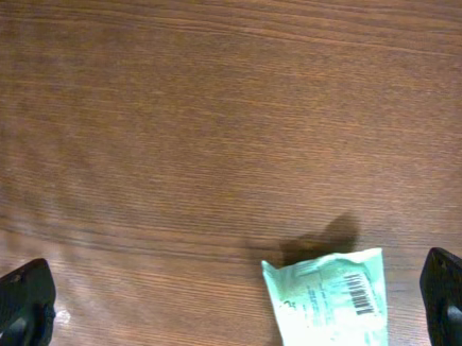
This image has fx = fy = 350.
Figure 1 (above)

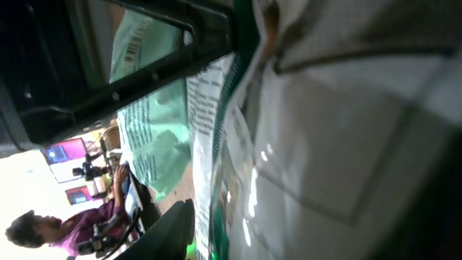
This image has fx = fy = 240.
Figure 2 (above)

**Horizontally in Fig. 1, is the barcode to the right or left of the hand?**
right

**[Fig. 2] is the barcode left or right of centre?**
left

